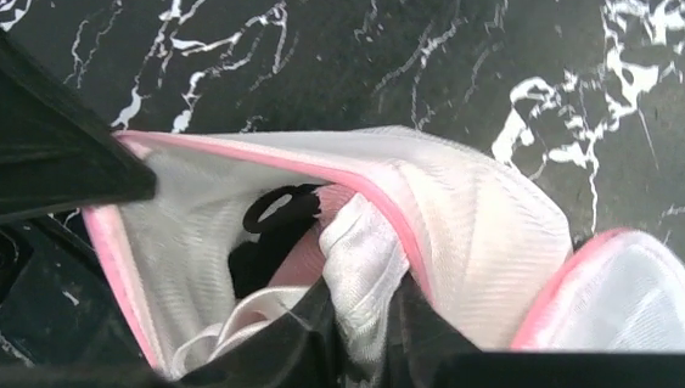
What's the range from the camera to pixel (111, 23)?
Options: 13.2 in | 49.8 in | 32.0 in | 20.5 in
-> 13.2 in
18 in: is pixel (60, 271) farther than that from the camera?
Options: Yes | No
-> No
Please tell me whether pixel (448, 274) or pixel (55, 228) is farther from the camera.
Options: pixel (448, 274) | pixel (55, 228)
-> pixel (55, 228)
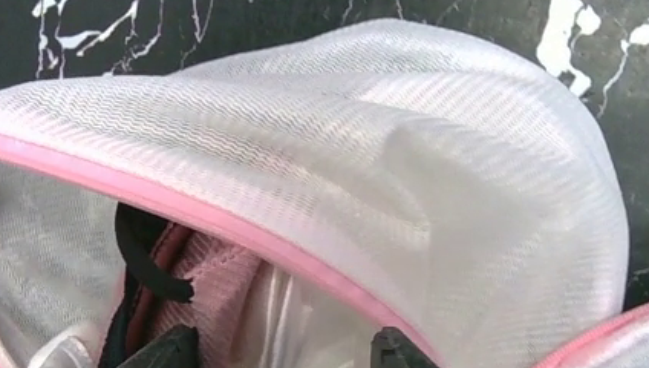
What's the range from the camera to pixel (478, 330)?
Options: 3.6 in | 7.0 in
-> 7.0 in
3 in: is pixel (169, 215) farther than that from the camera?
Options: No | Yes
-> Yes
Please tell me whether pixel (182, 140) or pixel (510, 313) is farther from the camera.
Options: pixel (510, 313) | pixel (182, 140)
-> pixel (510, 313)
